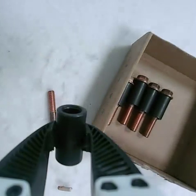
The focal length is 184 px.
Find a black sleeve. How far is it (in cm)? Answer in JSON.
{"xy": [71, 141], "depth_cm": 12.1}
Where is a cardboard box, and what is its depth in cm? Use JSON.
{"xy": [182, 78], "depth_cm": 28.1}
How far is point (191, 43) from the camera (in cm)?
28.5
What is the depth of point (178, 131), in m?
0.28
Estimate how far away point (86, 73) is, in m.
0.26
